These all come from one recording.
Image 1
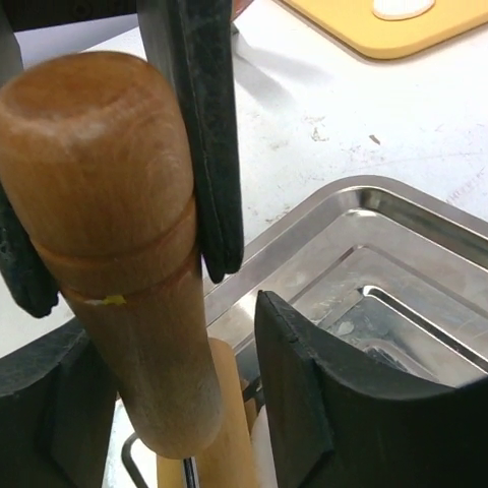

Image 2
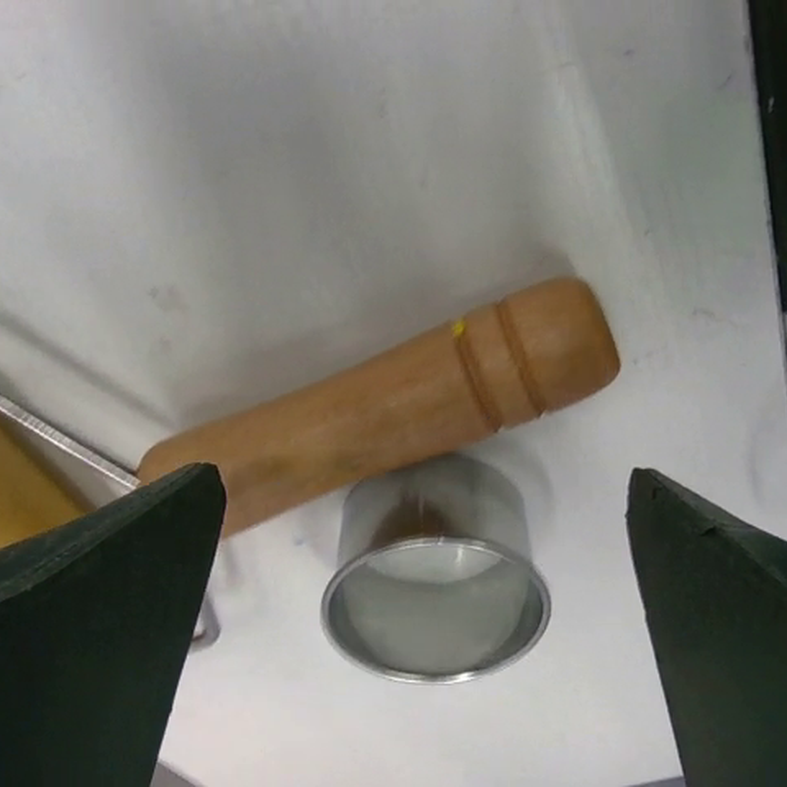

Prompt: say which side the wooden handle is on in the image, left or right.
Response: right

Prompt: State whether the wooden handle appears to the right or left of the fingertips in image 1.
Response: left

